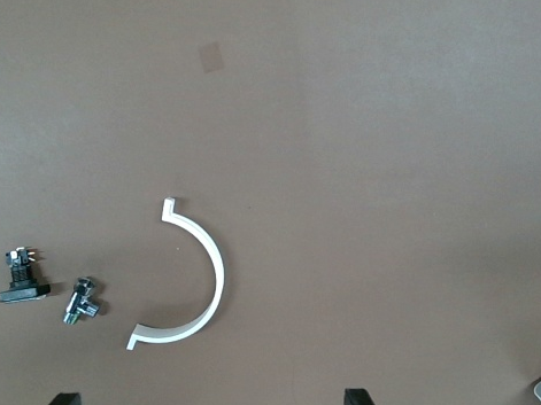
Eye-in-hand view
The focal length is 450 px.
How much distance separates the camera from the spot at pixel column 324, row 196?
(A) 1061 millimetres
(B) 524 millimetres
(B) 524 millimetres
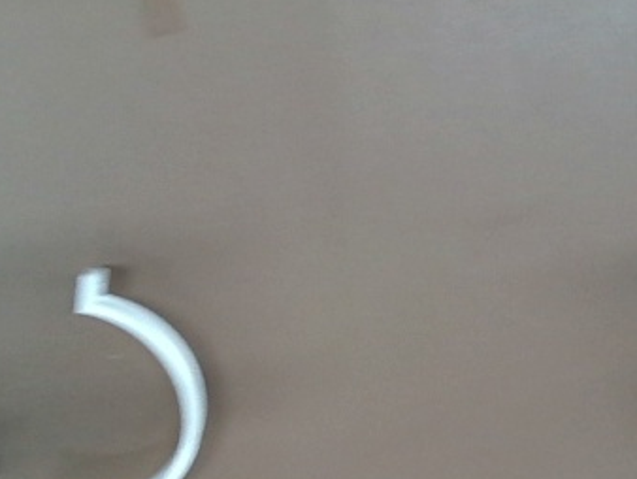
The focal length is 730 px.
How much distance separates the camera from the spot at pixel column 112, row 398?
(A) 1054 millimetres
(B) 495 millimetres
(B) 495 millimetres
